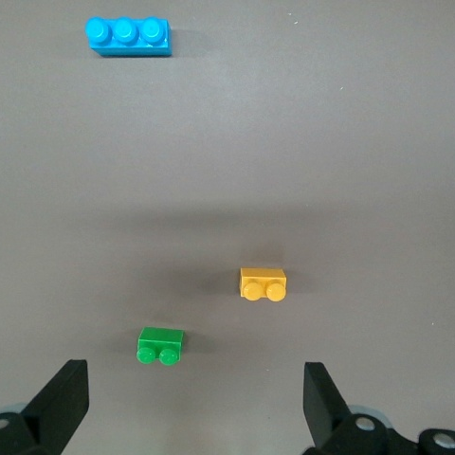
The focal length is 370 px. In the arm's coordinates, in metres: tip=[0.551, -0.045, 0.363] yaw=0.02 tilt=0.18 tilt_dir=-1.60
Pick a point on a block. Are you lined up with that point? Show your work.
Block: pixel (124, 37)
Spot straight below the gripper: (215, 205)
Gap right in the picture ~ -0.102 m
Gap up in the picture ~ 0.211 m
Picture right, in the arm's axes = (cos(yaw), sin(yaw)) = (cos(0.02), sin(0.02)) = (1.000, 0.020)
Picture up, in the arm's axes = (-sin(yaw), cos(yaw)) = (-0.020, 1.000)
Move = gap right * picture right + gap up * picture up = -0.102 * (1.000, 0.020) + 0.211 * (-0.020, 1.000) = (-0.106, 0.209) m
New position = tip + move = (0.551, -0.045) + (-0.106, 0.209) = (0.445, 0.164) m
Length of the move = sqrt((-0.106)**2 + 0.209**2) = 0.234 m
Lined up (within 0.02 m)? 0.234 >= 0.02, so no
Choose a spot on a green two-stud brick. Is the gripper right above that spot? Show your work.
Green two-stud brick: pixel (157, 343)
Spot straight below the gripper: (215, 205)
Gap right in the picture ~ -0.087 m
Gap up in the picture ~ -0.194 m
Picture right, in the arm's axes = (cos(yaw), sin(yaw)) = (cos(0.02), sin(0.02)) = (1.000, 0.020)
Picture up, in the arm's axes = (-sin(yaw), cos(yaw)) = (-0.020, 1.000)
Move = gap right * picture right + gap up * picture up = -0.087 * (1.000, 0.020) + (-0.194) * (-0.020, 1.000) = (-0.083, -0.196) m
New position = tip + move = (0.551, -0.045) + (-0.083, -0.196) = (0.468, -0.241) m
Length of the move = sqrt((-0.083)**2 + (-0.196)**2) = 0.213 m
Lined up (within 0.02 m)? 0.213 >= 0.02, so no
